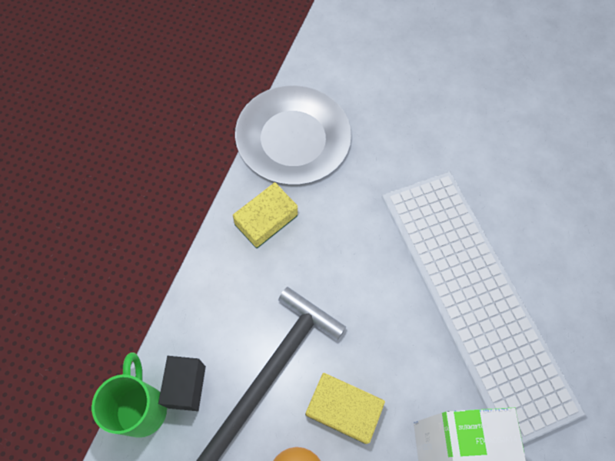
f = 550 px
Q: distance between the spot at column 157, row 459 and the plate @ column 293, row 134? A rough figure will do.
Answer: Somewhere around 568 millimetres.
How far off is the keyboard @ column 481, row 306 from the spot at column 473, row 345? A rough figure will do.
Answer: Looks like 64 millimetres.
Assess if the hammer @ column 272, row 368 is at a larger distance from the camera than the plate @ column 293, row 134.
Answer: nope
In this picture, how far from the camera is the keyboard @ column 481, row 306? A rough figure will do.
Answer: Close to 865 millimetres.
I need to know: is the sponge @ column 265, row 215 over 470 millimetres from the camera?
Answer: yep
